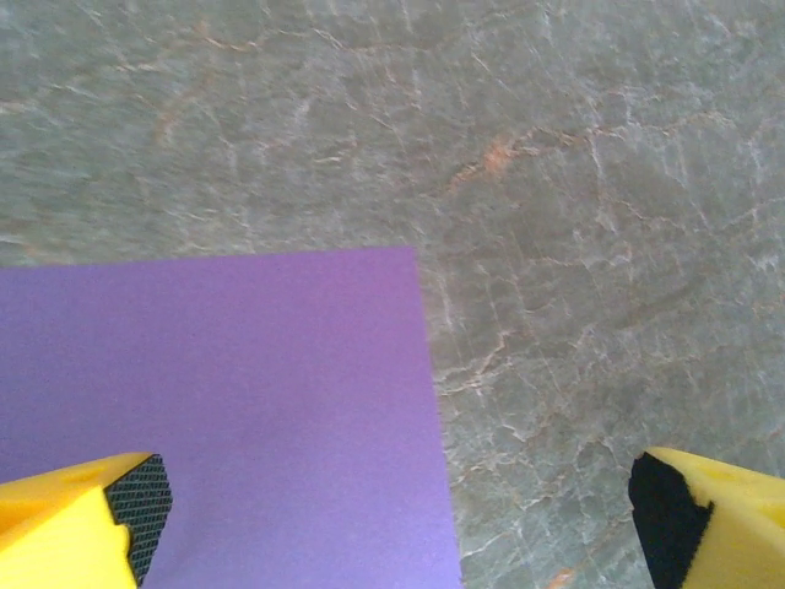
how far to the sheet at (221, 417) from the fingertips
1. 0.065 metres
2. 0.036 metres
3. 0.011 metres
4. 0.020 metres
1

